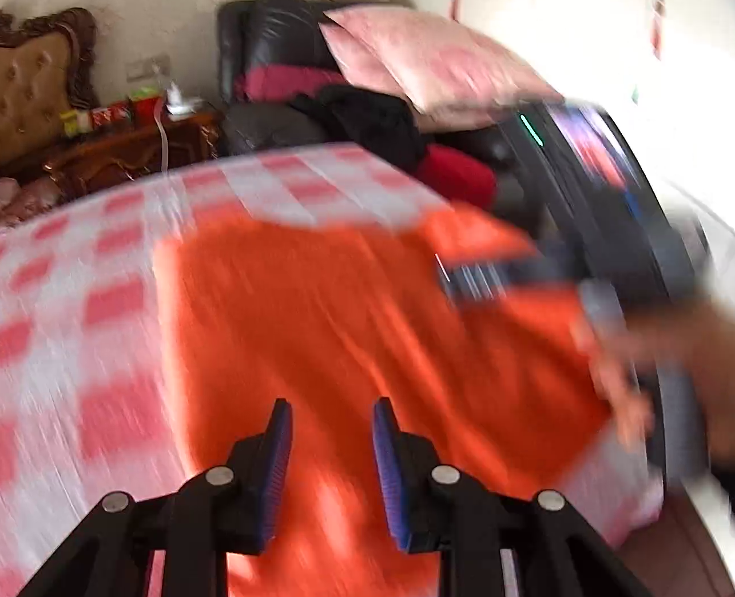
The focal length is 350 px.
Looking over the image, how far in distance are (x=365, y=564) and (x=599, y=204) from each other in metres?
0.185

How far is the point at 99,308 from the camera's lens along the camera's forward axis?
229 millimetres

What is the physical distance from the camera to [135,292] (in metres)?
0.248

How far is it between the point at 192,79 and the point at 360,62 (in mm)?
739

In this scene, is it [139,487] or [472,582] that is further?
[139,487]

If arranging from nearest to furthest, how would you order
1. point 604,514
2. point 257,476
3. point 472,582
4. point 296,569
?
point 472,582 → point 257,476 → point 296,569 → point 604,514

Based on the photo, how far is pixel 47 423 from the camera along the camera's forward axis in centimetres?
14.6

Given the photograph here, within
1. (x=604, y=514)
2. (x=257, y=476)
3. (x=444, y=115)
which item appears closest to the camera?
(x=257, y=476)

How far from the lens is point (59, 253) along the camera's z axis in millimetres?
285

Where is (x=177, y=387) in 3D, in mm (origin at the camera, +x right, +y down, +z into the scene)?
(-99, 46, 161)

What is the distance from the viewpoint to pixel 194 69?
1.068 metres

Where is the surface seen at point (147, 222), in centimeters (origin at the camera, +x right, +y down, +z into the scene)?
(-24.3, -8.9, 33.3)

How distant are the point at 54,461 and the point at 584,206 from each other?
0.317 metres

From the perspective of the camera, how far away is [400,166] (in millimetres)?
721

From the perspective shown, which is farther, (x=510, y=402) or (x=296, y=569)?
(x=510, y=402)

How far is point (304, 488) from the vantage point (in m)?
0.137

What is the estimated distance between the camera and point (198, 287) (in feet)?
0.647

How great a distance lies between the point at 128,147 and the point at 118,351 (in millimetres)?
919

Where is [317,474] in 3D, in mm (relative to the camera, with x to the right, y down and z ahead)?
(-21, 77, 140)

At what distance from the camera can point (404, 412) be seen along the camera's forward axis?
0.174 m

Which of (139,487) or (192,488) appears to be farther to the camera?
(139,487)

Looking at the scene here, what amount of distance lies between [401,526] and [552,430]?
0.485 ft

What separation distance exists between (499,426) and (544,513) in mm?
118
